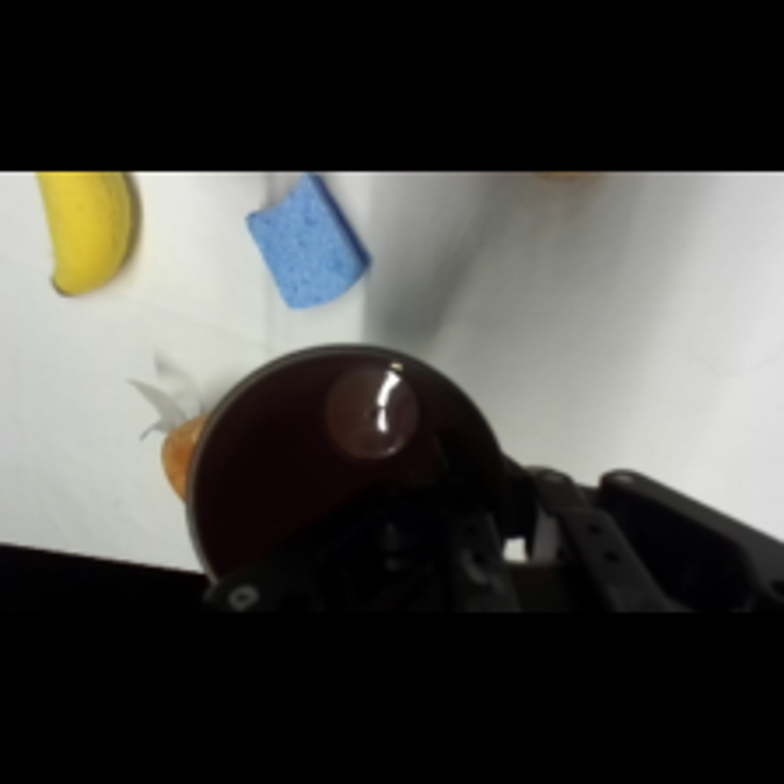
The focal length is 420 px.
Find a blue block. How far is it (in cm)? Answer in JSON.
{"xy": [313, 257], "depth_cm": 27.8}
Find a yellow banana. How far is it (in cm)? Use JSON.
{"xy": [89, 215], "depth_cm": 28.8}
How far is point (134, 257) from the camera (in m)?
0.338
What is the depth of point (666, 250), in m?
0.292
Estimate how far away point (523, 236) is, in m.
0.299
